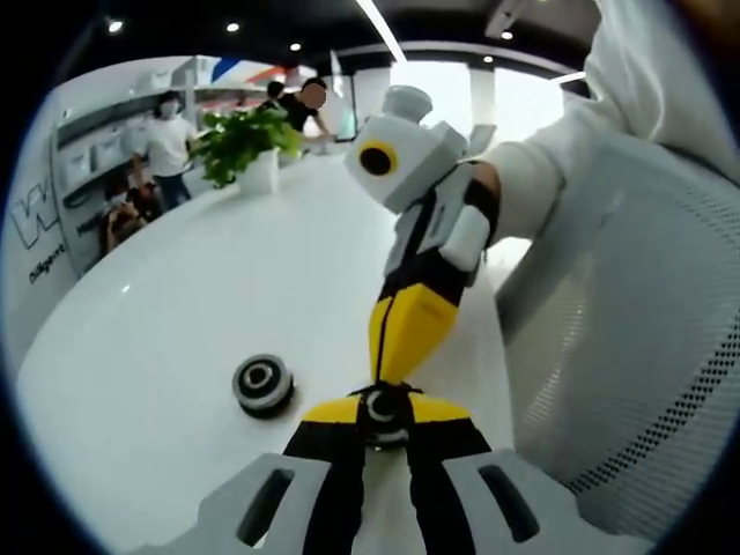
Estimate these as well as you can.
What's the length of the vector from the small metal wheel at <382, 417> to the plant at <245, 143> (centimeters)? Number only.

71.6

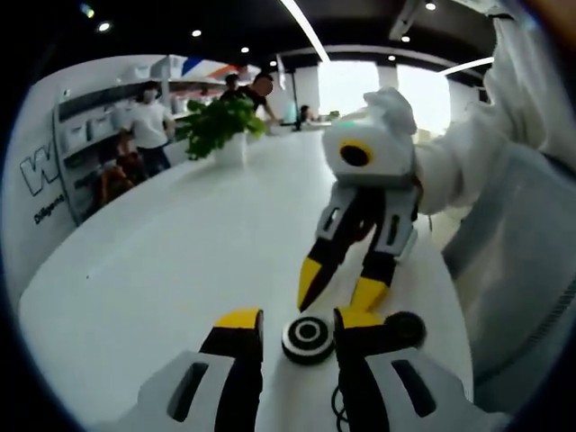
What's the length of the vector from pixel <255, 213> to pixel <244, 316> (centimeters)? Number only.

26.5

